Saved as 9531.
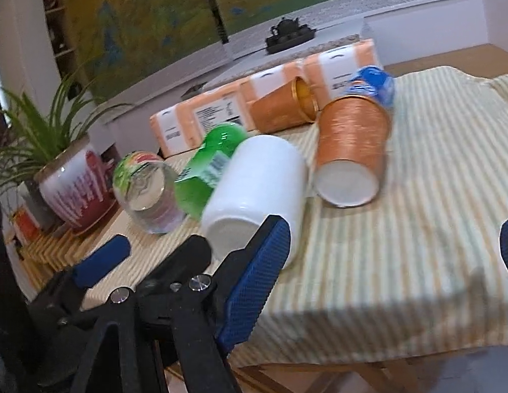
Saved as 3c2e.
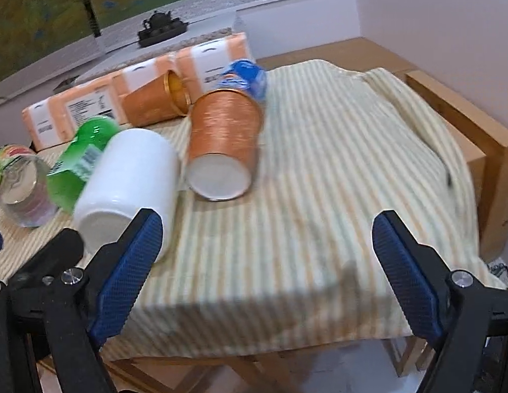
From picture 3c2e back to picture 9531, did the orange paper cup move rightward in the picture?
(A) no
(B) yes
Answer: B
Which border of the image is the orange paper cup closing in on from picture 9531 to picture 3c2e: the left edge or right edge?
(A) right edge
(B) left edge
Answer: B
